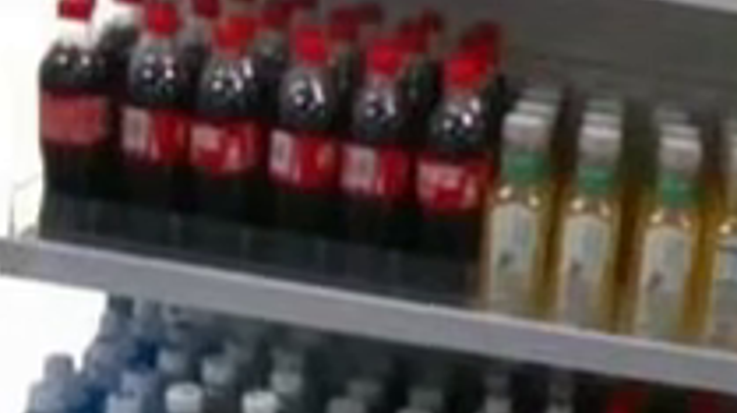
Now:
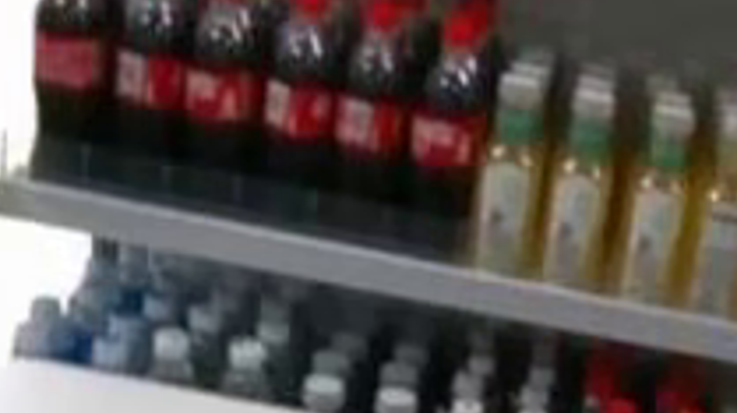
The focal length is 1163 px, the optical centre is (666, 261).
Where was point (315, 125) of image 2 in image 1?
[320, 172]
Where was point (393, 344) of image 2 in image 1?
[407, 388]
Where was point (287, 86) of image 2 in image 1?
[291, 135]
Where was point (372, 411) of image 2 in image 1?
out of view
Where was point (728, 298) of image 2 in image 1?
out of view
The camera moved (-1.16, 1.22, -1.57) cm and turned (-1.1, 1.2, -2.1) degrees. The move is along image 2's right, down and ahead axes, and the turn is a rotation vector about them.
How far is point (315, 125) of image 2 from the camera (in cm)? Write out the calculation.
Same point in image 1: (320, 172)
Lens distortion: small
With the camera's turn undone = (320, 172) rotated by (1.1, -1.2, 2.1) degrees = (297, 136)
Disparity in x = 297 - 315 = -18 px
Pixels from centre = 297 - 666 = -369 px
Depth = (focal length × move right - pixels from centre × move ahead) / disparity = (1163 × (-1.16) - (-369) × (-1.57)) / (-18) = (-1349.08 - 579.33) / (-18) = -1928.41 / (-18) = 107.1 cm
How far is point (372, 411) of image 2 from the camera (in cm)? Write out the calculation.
Same point in image 1: out of view, so can't triangulate
Estimated depth ≈ 120.6 cm
